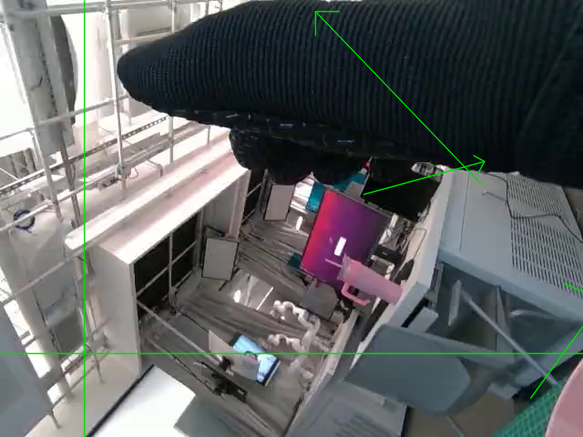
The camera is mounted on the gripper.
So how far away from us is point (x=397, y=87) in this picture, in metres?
0.066 m.
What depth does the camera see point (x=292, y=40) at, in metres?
0.071 m.
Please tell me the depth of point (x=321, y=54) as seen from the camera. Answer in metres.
0.069 m.
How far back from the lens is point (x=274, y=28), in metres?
0.073 m.
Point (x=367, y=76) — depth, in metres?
0.067 m.
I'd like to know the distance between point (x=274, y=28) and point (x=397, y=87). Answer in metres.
0.027 m.
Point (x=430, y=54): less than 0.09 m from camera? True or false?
True.
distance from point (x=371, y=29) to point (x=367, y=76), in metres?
0.008 m.
